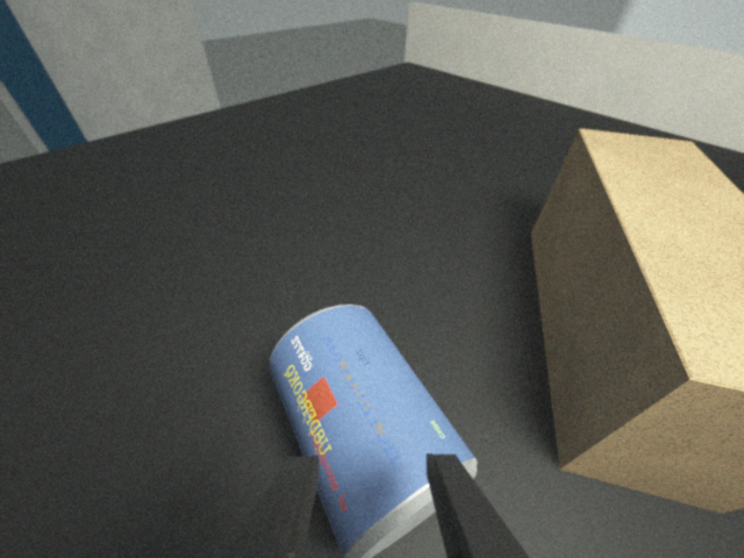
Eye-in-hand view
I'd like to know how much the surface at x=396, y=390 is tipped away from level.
21°

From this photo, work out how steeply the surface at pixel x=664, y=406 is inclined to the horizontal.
90°

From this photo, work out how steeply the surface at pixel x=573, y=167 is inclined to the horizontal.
90°

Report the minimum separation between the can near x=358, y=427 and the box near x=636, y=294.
6.4 cm

